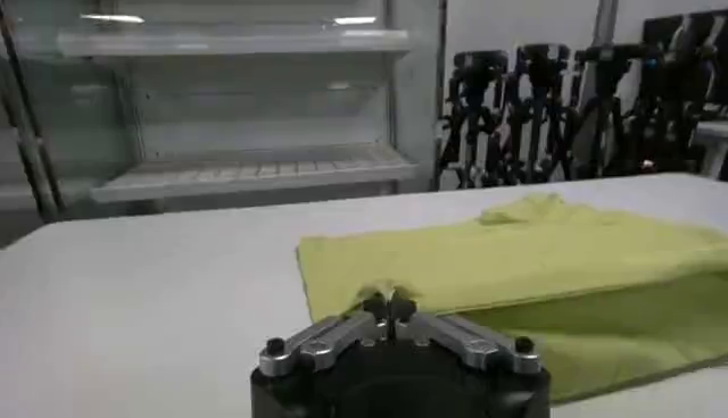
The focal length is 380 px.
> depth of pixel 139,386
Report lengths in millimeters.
264 millimeters
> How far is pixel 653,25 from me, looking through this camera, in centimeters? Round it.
172 centimeters
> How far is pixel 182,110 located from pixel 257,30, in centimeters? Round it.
38 centimeters
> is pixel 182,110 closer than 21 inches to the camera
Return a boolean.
false
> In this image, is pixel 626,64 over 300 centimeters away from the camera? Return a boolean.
false
